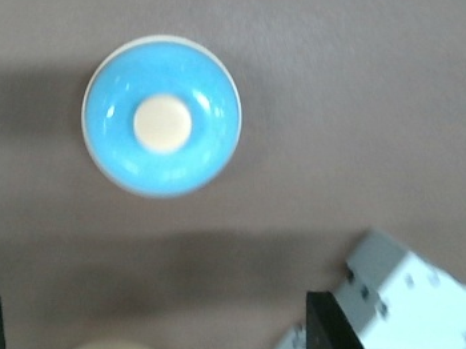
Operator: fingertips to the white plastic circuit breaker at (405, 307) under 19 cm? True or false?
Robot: True.
